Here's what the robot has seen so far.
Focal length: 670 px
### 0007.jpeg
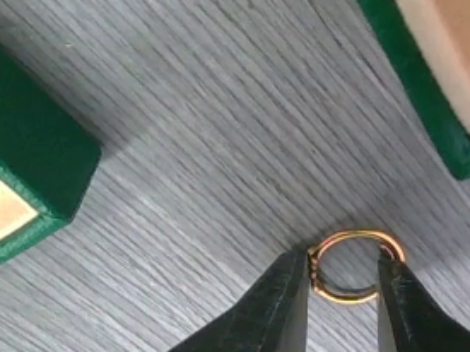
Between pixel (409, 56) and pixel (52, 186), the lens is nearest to pixel (409, 56).
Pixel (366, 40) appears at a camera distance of 11.9 cm.
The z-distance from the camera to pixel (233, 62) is 12.3 cm.
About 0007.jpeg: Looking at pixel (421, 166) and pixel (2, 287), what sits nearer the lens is pixel (421, 166).
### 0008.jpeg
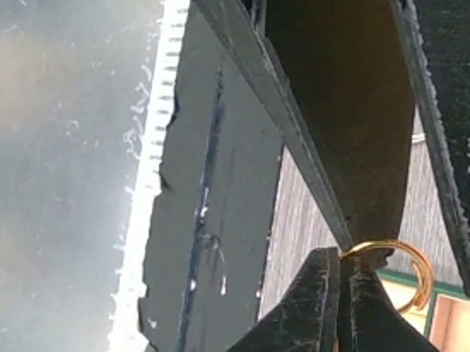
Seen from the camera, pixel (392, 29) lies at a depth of 14.2 cm.
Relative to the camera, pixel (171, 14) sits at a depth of 51.6 cm.
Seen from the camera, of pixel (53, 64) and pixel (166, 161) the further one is pixel (53, 64).
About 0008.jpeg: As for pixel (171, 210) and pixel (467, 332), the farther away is pixel (171, 210).
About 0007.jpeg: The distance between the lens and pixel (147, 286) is 15.6 cm.
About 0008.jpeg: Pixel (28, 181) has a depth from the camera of 60.1 cm.
